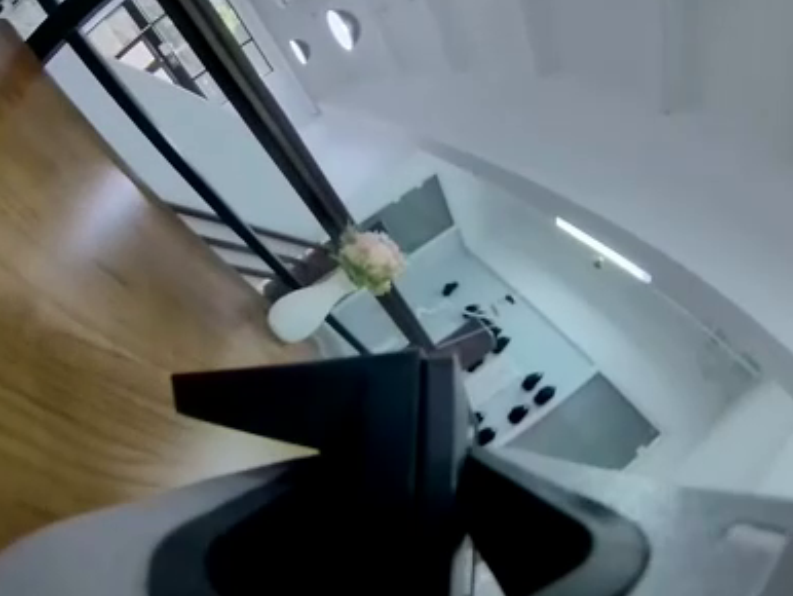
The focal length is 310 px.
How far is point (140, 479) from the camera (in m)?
0.245
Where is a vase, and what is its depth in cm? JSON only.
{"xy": [298, 315], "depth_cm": 76.3}
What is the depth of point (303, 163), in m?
0.789
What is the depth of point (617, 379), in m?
3.147
